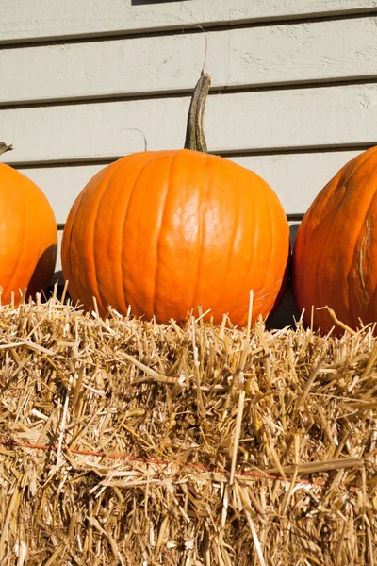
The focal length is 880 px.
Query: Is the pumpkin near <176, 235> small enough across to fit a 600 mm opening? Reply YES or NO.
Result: YES
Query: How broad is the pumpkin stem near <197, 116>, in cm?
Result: 2.4 cm
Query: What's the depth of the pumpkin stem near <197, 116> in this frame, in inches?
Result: 54.7 in
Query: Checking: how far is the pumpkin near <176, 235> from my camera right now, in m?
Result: 1.221 m
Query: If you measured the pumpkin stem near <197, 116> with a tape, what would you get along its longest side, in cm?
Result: 12.4 cm
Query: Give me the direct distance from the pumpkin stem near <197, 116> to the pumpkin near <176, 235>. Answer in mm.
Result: 259 mm
